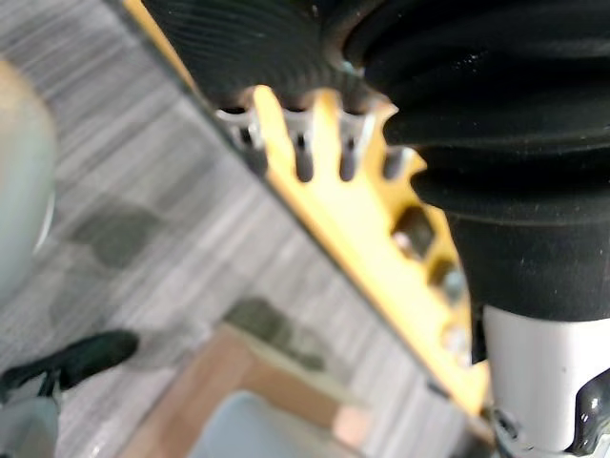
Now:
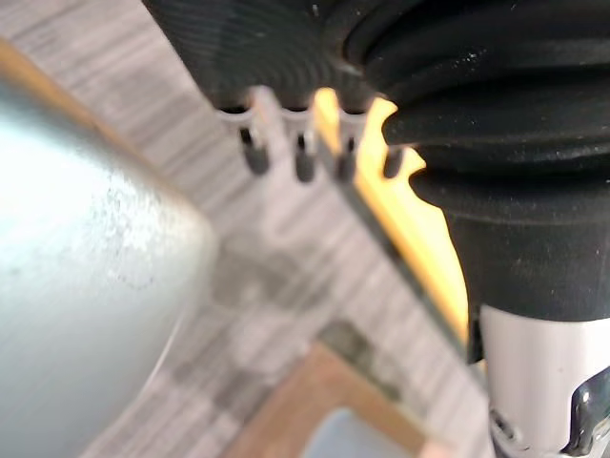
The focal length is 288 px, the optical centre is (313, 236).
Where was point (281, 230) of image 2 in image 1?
[169, 203]
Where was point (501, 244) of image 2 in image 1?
on the gripper
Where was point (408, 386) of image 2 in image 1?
[330, 355]
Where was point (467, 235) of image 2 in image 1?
on the gripper
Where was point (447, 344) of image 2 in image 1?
[369, 312]
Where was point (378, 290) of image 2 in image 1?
[294, 263]
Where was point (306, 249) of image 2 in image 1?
[204, 224]
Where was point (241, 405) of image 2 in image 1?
[135, 401]
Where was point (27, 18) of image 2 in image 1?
out of view
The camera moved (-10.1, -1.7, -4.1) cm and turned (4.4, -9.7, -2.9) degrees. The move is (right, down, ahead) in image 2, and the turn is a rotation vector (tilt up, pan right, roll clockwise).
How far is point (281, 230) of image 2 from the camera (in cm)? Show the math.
In image 1: (169, 203)
Lens distortion: small
With the camera's turn undone = (169, 203) rotated by (-4.4, 9.7, 2.9) degrees = (228, 221)
Parallax in x = 228 − 281 = -53 px
Pixels from centre = 228 − 313 = -85 px
Depth = (focal length × move right − pixels from centre × move ahead) / parallax = (288 × (-10.1) − (-85) × (-4.1)) / (-53) = (-2908.8 − 348.5) / (-53) = -3257.3 / (-53) = 61.5 cm
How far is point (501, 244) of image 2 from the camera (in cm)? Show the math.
In image 1: it moves with the camera, so can't triangulate
Estimated depth ≈ 7.2 cm
